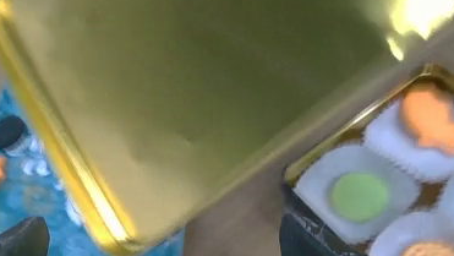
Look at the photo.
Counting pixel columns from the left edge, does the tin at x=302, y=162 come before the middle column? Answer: no
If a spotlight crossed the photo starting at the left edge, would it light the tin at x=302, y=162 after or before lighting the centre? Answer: after
